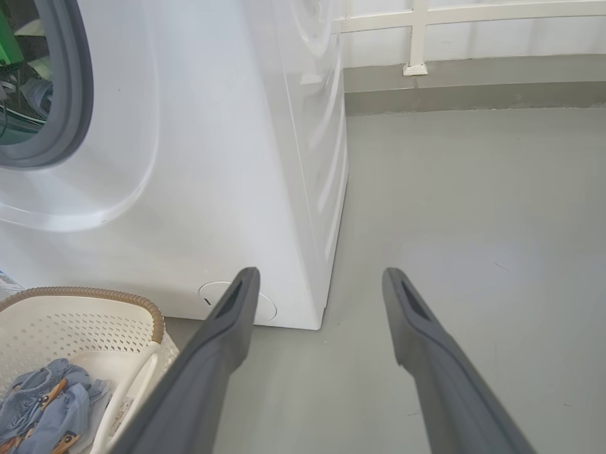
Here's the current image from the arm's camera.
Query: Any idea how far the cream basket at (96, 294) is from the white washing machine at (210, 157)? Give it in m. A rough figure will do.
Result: 0.28
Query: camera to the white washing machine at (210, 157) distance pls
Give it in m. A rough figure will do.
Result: 0.24
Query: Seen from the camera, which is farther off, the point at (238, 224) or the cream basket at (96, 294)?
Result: cream basket at (96, 294)
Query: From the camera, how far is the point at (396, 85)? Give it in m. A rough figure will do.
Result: 0.90
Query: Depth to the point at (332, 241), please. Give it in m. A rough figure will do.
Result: 0.48
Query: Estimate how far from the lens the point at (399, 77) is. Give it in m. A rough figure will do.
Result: 0.93
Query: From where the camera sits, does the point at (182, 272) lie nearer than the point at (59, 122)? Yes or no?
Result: No
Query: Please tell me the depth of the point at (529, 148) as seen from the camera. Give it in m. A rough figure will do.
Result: 0.70
